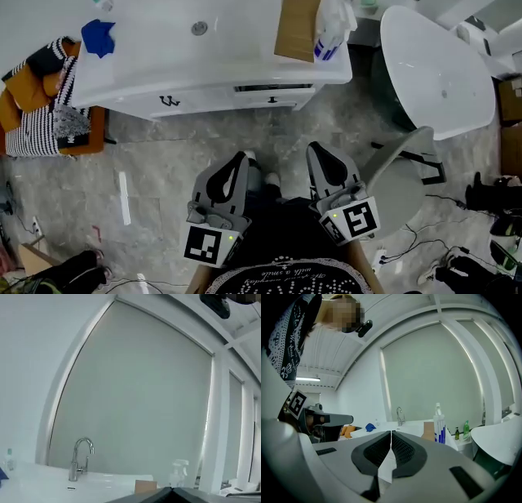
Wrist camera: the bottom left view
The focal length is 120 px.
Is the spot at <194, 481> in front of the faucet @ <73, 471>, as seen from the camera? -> Nope
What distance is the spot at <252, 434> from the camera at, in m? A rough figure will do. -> 1.22 metres
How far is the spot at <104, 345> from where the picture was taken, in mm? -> 1124 millimetres
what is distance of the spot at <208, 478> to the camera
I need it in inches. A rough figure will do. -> 35 inches
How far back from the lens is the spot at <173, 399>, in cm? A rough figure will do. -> 116 centimetres
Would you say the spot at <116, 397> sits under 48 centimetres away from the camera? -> Nope
